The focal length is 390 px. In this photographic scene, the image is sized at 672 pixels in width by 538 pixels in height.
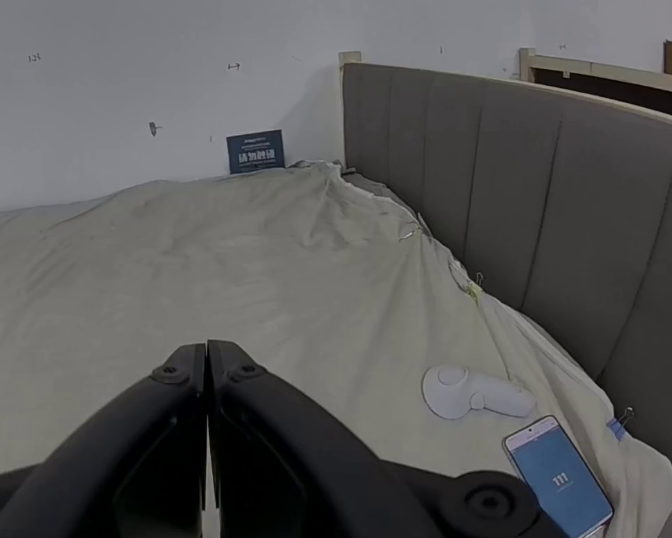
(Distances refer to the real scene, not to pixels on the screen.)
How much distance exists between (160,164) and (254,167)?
0.994ft

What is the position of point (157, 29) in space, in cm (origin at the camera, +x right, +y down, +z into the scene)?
(-48.5, -68.4, 89.1)

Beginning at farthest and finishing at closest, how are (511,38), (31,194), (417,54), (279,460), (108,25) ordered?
(511,38) → (417,54) → (31,194) → (108,25) → (279,460)

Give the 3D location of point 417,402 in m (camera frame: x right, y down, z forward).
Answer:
(0.101, 0.156, 0.454)

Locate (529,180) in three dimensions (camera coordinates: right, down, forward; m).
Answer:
(0.266, -0.102, 0.495)

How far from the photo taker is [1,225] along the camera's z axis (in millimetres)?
812

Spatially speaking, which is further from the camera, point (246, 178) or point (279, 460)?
point (246, 178)

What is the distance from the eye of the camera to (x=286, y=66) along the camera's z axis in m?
1.091

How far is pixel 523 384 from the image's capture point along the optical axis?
452mm

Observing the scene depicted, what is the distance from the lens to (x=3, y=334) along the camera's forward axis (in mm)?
476

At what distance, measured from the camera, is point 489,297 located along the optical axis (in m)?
0.560

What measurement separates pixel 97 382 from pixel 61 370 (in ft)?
0.209

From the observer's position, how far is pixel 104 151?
3.319ft

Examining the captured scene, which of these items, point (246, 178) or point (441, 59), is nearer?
point (246, 178)

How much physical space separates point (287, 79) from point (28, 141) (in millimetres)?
860

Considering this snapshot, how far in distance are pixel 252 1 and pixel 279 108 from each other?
0.346 meters

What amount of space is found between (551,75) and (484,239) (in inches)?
46.02

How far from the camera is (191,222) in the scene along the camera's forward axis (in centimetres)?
84.7

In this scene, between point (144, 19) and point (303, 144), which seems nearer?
point (144, 19)

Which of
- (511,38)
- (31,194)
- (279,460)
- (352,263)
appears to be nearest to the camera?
(279,460)

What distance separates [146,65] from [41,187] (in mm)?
537

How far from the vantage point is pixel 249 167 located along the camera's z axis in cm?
120.8

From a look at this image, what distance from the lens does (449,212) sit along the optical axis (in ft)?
2.298
